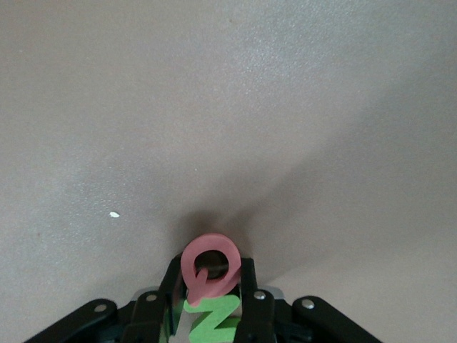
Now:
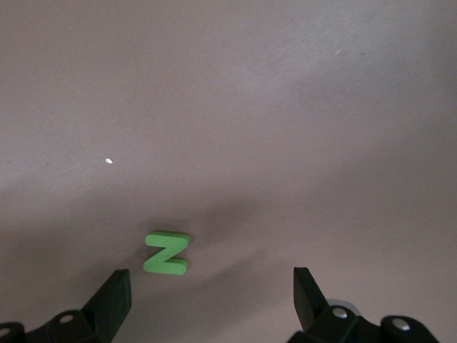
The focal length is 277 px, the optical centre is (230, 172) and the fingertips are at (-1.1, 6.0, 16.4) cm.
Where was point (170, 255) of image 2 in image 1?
[221, 319]
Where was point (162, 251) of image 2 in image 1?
[209, 317]
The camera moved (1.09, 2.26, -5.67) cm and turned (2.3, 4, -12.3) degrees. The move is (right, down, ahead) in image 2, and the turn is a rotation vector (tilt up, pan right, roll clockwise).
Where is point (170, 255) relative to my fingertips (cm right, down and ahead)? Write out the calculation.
Match in image 1: (221, 319)
Lens distortion: small
With the camera's turn undone = (221, 319) rotated by (-2.3, -4, 12.3) degrees = (168, 327)
Shift in y = 327 - 255 = 72 px
Pixels from centre = 327 - 172 = 155 px
Depth = (focal length * move down - pixels from centre * move ahead) / shift = (277 * 2.26 - 155 * (-5.67)) / 72 = (626.02 - (-878.85)) / 72 = 1504.87 / 72 = 20.9 cm
Right of the camera = (x - centre x) * depth / focal length = (170 - 230) * 20.9 / 277 = -4.5 cm
Down from the camera = (y - centre y) * depth / focal length = (255 - 172) * 20.9 / 277 = 6.3 cm
Offset = (right, down, depth) - fingertips = (-4.5, 6.3, 20.9) - (-1.1, 6.0, 16.4) = (-3.4, 0.3, 4.5) cm
Is that point where the fingertips would close? no
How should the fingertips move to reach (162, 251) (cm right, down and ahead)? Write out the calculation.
Match in image 1: (209, 317)
Lens distortion: small
With the camera's turn undone = (209, 317) rotated by (-2.3, -4, 12.3) degrees = (156, 323)
Shift in y = 323 - 251 = 72 px
Pixels from centre = 323 - 172 = 151 px
Depth = (focal length * move down - pixels from centre * move ahead) / shift = (277 * 2.26 - 151 * (-5.67)) / 72 = (626.02 - (-856.17)) / 72 = 1482.19 / 72 = 20.6 cm
Right of the camera = (x - centre x) * depth / focal length = (162 - 230) * 20.6 / 277 = -5.1 cm
Down from the camera = (y - centre y) * depth / focal length = (251 - 172) * 20.6 / 277 = 5.9 cm
Offset = (right, down, depth) - fingertips = (-5.1, 5.9, 20.6) - (-1.1, 6.0, 16.4) = (-4.0, -0.1, 4.2) cm
Is that point where the fingertips would close? no
